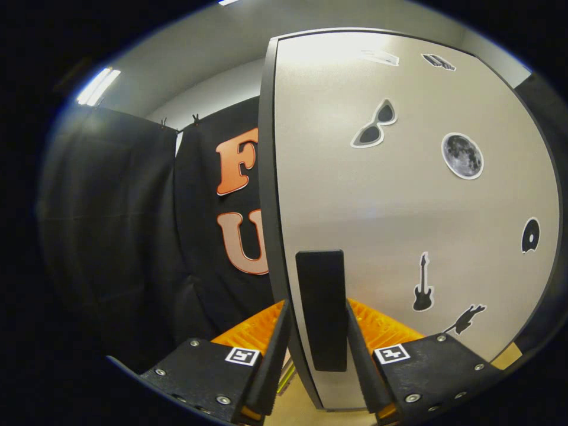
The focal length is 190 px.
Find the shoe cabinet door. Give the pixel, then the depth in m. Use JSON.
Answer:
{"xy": [404, 201], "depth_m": 0.127}

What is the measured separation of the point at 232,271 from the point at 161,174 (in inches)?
27.64

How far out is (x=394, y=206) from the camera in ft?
0.426

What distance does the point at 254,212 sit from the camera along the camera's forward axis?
0.784 meters

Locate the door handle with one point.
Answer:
(321,278)

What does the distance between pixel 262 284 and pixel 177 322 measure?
579mm

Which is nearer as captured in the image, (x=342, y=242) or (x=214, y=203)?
(x=342, y=242)

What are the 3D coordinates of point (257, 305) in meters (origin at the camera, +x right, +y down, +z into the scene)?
(-0.134, 0.470, 0.781)

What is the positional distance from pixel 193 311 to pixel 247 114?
116.7cm

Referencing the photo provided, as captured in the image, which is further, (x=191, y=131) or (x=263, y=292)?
(x=191, y=131)

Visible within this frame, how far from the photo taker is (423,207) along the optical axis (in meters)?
0.120

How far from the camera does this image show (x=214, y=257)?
0.868m

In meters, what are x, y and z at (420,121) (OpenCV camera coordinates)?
(0.112, -0.094, 0.118)

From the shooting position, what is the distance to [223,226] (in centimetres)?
85.0

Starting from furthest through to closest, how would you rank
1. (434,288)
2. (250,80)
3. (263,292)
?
(250,80), (263,292), (434,288)

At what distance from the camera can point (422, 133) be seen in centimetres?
11.8

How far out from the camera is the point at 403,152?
0.127 metres

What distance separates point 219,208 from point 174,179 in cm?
39.1

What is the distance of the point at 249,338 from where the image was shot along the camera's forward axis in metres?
0.084
